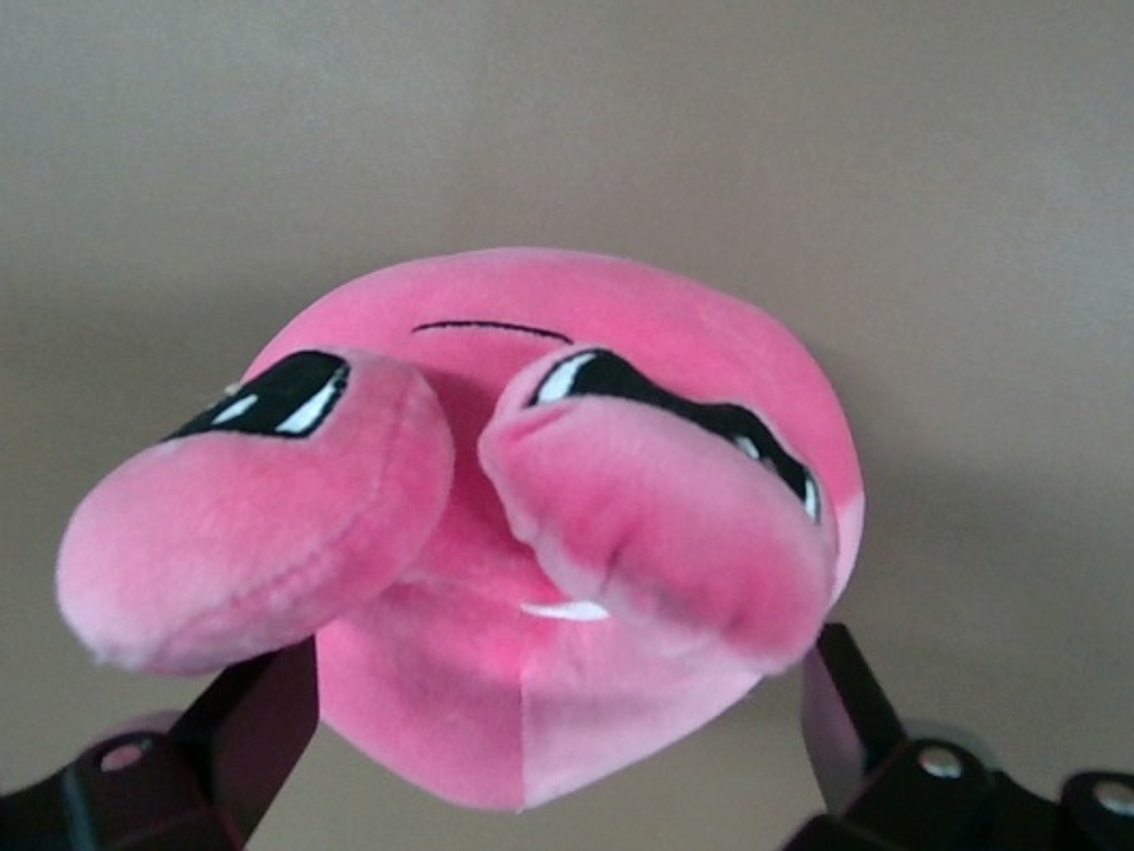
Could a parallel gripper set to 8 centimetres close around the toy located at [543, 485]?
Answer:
no
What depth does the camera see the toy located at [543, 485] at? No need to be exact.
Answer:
5 inches
